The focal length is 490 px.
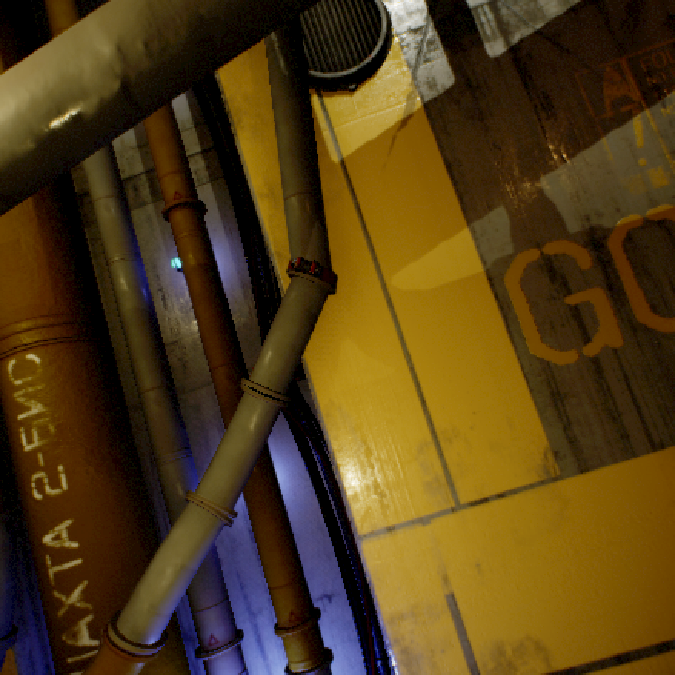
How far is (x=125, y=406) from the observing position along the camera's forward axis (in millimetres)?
3657

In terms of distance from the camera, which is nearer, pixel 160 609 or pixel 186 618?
pixel 160 609

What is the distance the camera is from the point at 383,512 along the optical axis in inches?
121

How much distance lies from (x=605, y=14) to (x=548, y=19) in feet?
1.23

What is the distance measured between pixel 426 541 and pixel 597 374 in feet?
4.90

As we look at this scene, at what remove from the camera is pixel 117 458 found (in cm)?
335

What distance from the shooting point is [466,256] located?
326 centimetres

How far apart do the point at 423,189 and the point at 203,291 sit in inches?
66.4

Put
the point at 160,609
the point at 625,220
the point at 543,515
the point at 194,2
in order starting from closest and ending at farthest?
the point at 194,2, the point at 160,609, the point at 543,515, the point at 625,220

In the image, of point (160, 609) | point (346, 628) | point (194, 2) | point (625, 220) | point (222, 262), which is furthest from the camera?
point (222, 262)

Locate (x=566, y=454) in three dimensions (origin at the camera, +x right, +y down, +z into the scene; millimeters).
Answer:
(1416, 724, 2989)

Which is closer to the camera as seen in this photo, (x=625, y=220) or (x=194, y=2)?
(x=194, y=2)

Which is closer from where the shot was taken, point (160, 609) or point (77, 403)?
point (160, 609)

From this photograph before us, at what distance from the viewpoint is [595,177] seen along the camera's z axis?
3.22 metres

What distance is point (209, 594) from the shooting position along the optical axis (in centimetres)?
321

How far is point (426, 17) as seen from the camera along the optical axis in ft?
11.7

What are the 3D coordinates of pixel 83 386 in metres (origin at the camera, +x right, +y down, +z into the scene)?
(-1.71, 0.34, 3.36)

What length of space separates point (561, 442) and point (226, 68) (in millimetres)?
3519

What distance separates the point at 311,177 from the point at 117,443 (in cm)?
221

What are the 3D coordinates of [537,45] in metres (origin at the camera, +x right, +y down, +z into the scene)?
(1.38, -2.01, 3.42)

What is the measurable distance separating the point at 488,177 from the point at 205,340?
7.35 feet

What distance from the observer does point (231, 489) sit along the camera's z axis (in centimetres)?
283

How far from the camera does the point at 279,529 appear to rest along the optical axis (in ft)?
10.5
